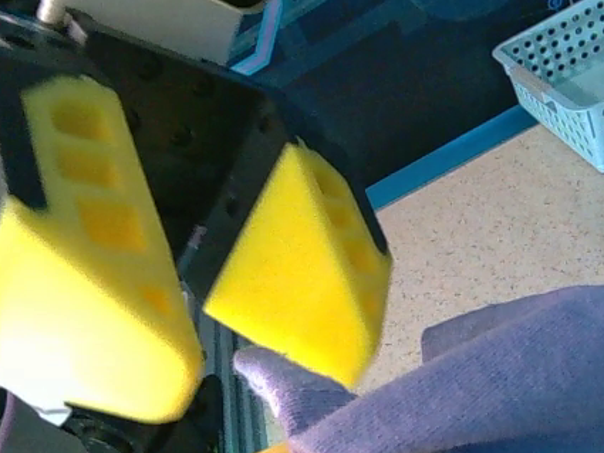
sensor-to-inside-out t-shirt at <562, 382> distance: 8.5 centimetres
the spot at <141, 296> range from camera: 8.6 centimetres
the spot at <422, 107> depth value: 70.7 centimetres
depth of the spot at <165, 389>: 8.6 centimetres
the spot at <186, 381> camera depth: 8.5 centimetres
